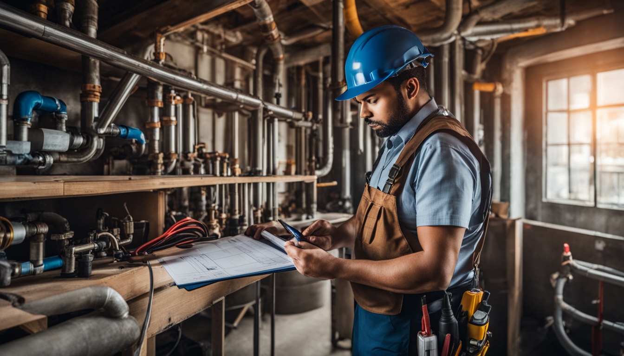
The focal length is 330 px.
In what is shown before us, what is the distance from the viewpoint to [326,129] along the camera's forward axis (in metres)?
2.85

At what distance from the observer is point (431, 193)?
2.36 ft

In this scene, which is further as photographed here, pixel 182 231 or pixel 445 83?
pixel 445 83

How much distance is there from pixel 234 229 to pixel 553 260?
2.83 metres

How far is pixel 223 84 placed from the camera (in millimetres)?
2818

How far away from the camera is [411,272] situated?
71 cm

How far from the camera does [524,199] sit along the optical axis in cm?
363

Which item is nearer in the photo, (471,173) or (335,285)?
(471,173)

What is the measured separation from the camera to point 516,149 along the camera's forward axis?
3480 millimetres

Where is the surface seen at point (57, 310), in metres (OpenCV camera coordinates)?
(-0.47, 0.24, 0.60)

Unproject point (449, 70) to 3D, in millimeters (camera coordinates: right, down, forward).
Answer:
(1214, -951, 2898)

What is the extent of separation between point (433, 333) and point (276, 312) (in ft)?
6.81

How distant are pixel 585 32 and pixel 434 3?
4.87ft

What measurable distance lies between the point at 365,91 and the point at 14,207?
1.36 metres

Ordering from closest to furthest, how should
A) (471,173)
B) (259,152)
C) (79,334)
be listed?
(79,334), (471,173), (259,152)

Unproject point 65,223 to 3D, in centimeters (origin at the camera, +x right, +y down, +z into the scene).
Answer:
(-71, 13, 95)

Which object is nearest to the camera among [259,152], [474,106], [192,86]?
[192,86]

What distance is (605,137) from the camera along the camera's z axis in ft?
9.98

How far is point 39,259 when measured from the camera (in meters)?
0.80

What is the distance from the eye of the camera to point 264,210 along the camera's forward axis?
240 centimetres

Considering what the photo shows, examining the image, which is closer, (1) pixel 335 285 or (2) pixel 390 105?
(2) pixel 390 105

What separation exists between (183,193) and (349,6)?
5.29 ft

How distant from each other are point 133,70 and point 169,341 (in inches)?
54.3
